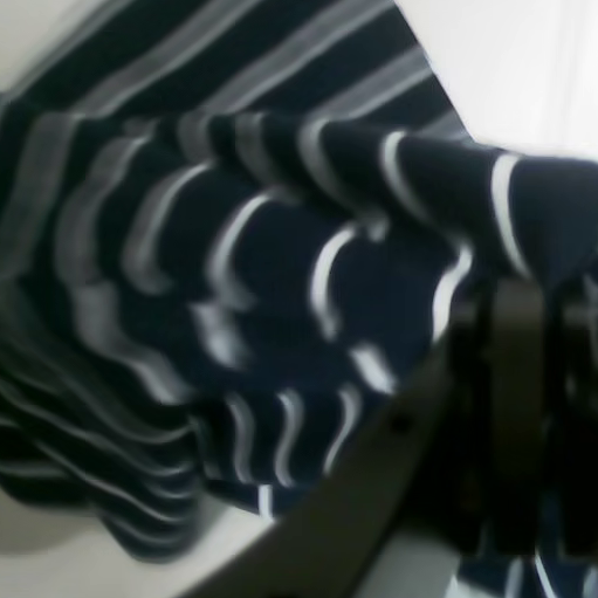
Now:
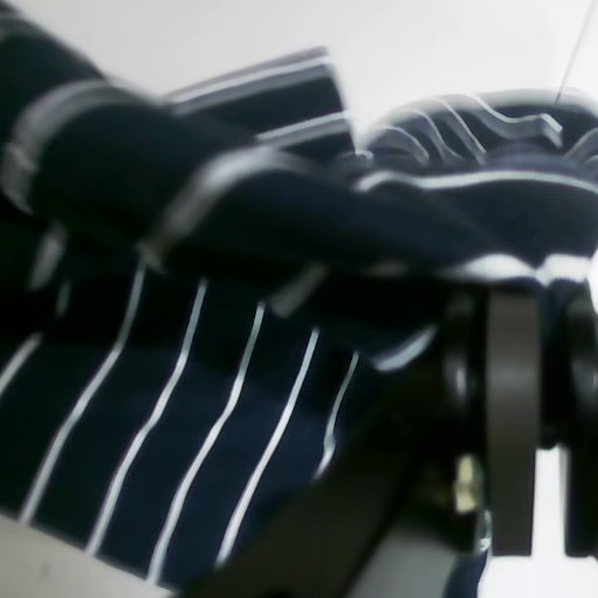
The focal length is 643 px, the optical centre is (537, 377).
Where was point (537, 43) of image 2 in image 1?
out of view
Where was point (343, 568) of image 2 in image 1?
on the gripper
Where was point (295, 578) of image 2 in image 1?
on the gripper
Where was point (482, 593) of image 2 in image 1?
out of view
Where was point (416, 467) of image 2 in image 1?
on the gripper
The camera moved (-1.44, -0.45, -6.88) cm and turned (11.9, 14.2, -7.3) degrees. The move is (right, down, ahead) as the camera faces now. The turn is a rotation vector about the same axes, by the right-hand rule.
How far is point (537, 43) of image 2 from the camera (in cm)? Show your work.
Match in image 1: out of view, so can't triangulate
Estimated depth: about 34.4 cm
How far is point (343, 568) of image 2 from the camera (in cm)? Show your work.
Match in image 1: it moves with the camera, so can't triangulate
Estimated depth: about 6.2 cm
